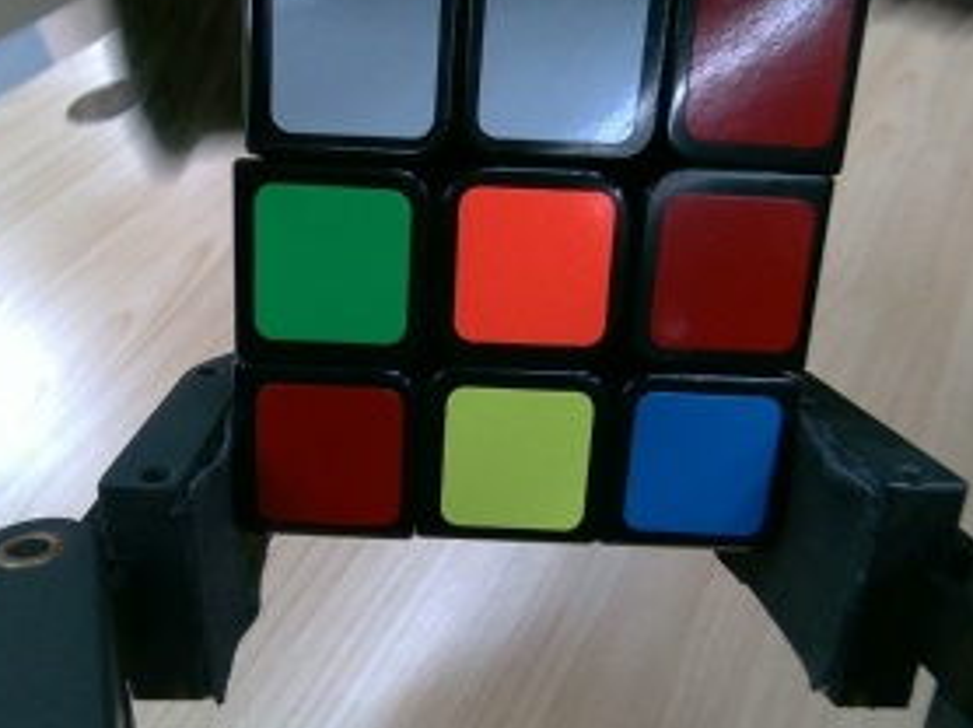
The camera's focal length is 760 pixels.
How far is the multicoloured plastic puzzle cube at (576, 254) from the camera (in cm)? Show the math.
Actual span ≈ 6.4 cm
Edge pixels: (234, 246), (822, 260)
Span in the image = √((822 - 234)² + (260 - 246)²) = 588 px
Depth = focal length · actual span / span in the image = 760 · 6.4 / 588 = 8.3 cm
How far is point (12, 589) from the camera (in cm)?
6.6
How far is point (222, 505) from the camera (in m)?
0.084
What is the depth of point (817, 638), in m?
0.081
